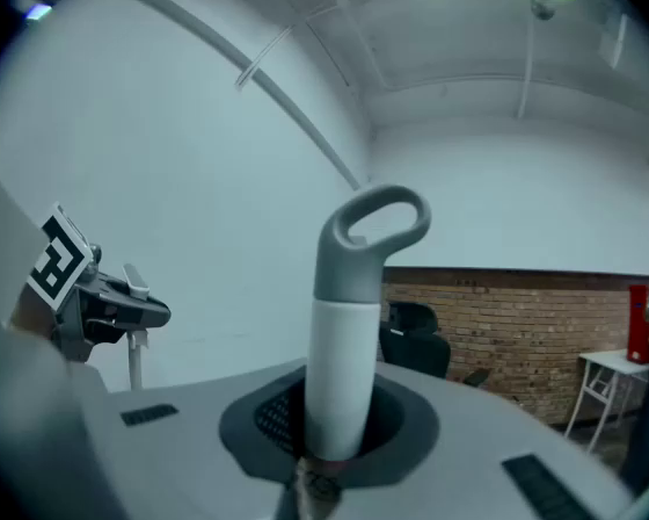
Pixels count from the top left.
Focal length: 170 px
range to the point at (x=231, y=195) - 25 inches
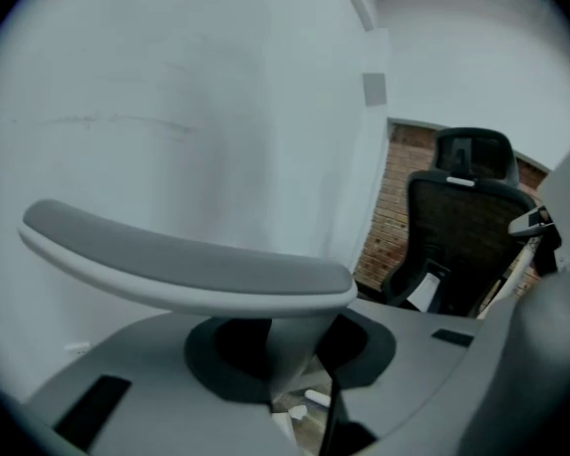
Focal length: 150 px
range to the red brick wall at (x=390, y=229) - 41 inches
